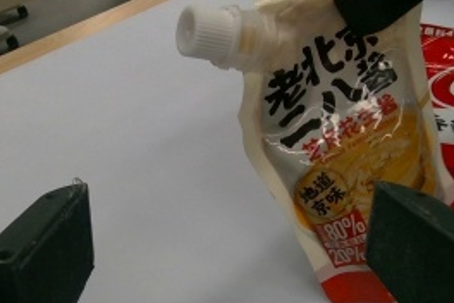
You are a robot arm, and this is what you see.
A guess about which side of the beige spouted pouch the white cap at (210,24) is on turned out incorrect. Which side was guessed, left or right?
Right.
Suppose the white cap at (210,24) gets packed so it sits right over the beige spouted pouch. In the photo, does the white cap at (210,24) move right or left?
Right.
